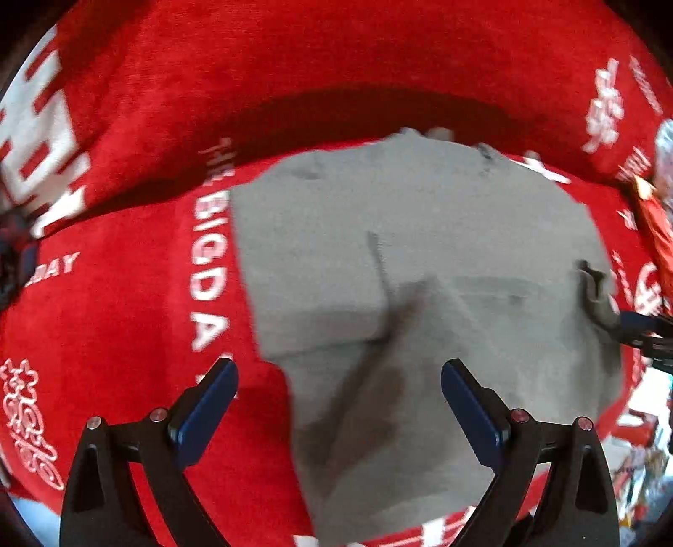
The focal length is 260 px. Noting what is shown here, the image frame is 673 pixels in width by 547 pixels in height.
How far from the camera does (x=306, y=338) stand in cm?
17.8

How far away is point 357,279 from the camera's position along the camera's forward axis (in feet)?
0.635

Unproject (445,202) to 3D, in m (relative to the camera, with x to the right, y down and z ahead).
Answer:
(0.107, -0.078, 0.230)

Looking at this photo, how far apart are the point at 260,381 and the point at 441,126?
1.086ft

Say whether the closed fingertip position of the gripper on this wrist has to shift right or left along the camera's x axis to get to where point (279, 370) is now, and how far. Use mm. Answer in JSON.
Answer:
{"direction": "left", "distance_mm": 41}

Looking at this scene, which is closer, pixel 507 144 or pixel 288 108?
pixel 288 108

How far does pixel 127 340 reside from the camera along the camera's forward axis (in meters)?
0.171

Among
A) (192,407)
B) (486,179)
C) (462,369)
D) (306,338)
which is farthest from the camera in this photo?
(486,179)

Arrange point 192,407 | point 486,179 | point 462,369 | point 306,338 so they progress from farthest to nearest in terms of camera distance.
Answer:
point 486,179, point 306,338, point 462,369, point 192,407

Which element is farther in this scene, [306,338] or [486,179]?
[486,179]

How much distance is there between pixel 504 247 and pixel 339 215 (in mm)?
166

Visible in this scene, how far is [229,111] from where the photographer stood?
18.1 cm

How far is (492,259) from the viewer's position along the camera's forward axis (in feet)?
0.678

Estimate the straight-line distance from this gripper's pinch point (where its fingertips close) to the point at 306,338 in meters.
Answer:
0.052

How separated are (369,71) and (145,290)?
11.18 inches

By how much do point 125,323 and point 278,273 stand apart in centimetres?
15.5

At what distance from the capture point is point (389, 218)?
21.6 cm

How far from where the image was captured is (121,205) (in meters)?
0.215

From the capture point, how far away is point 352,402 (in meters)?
0.162

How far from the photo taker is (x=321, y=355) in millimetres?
176

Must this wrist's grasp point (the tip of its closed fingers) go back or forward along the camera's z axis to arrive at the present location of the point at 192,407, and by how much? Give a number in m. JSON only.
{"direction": "back", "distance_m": 0.059}

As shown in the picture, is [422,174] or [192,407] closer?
[192,407]

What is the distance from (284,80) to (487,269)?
9.48 inches

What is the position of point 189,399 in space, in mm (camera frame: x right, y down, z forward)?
(-53, 42, 75)

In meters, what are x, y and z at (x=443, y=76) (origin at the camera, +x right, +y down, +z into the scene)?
(0.106, -0.203, 0.179)

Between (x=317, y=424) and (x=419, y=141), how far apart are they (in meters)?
0.298

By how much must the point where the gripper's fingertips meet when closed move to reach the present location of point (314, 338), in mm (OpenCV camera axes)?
(-15, 4, 48)
